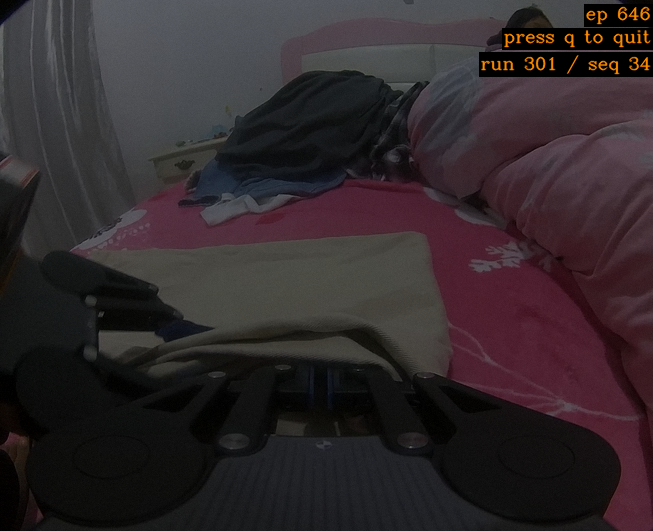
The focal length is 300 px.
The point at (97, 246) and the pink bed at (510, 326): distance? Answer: 67.8 centimetres
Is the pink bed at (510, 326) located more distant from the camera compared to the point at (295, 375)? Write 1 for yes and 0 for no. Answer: 1
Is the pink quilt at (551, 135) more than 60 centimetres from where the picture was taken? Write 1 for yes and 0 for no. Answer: 0
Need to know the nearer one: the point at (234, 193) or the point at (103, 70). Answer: the point at (234, 193)
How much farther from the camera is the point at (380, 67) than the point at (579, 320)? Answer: 92.8 centimetres
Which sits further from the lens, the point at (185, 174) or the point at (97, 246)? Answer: the point at (185, 174)
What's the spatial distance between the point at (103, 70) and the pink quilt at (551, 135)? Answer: 188.1 centimetres
